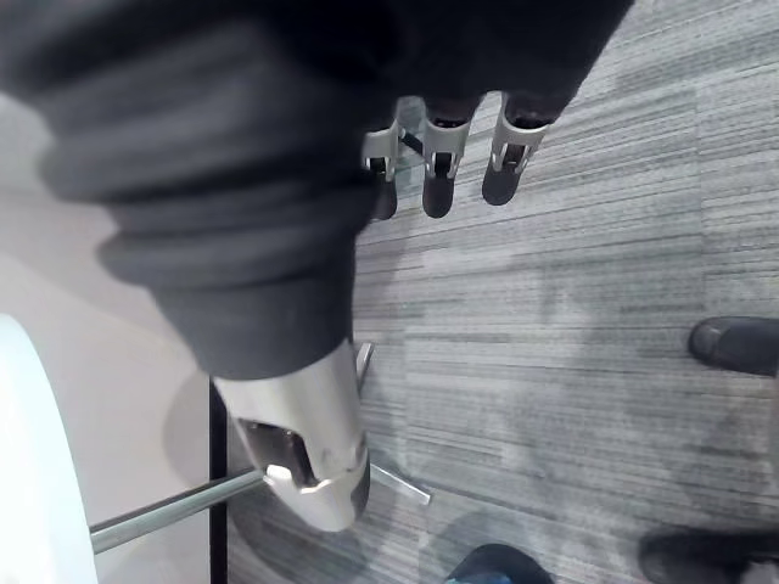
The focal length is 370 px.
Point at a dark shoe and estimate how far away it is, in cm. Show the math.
Location: (738, 344)
Edges: (731, 370), (735, 316)
Size in pixels = sqrt((735 - 731)^2 + (370 - 316)^2) = 54 px
True size ≈ 6.7 cm
Distance from the camera = focal length * true size / size in pixels = 370 * 6.7 / 54 = 45.9 cm
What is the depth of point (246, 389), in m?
0.064
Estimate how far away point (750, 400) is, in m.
0.444
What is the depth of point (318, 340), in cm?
6.3
